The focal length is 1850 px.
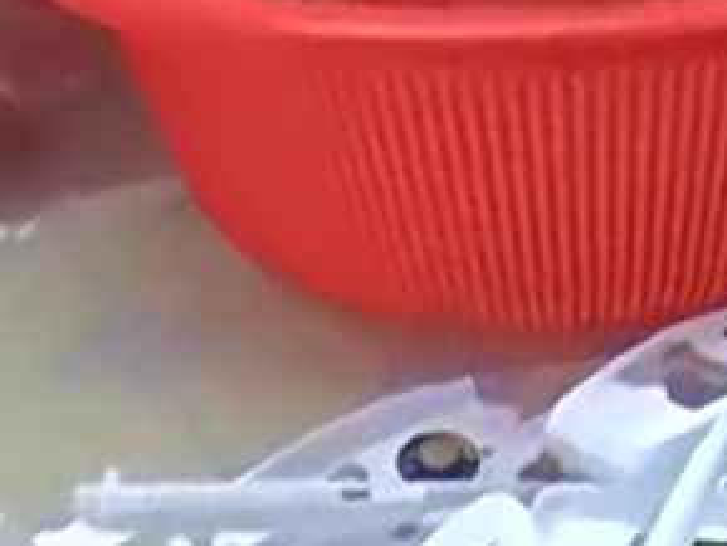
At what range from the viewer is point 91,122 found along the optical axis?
84.5 cm

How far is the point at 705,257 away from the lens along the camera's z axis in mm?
878

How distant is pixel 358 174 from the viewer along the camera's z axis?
704 millimetres

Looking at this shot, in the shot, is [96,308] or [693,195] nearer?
[96,308]

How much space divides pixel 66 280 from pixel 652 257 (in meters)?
0.284

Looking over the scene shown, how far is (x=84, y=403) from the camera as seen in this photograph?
695 mm

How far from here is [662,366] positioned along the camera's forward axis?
0.629m

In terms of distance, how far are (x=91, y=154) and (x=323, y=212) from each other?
168mm

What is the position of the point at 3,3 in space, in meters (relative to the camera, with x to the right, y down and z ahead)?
(-0.155, -0.117, 0.816)

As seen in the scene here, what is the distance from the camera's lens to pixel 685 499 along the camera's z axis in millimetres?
538

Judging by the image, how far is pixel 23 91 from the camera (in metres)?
0.835

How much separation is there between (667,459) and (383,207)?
199 millimetres

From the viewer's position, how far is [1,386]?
71.4 cm

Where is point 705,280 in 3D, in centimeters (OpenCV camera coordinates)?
(16.6, 0.4, 88.8)

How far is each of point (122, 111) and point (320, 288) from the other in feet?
0.509

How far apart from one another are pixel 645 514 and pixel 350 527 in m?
0.090

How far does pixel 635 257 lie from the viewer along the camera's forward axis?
2.917ft

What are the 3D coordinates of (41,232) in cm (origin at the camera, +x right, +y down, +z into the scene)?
(-14.2, -1.8, 84.1)

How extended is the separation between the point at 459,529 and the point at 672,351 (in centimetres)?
12.8
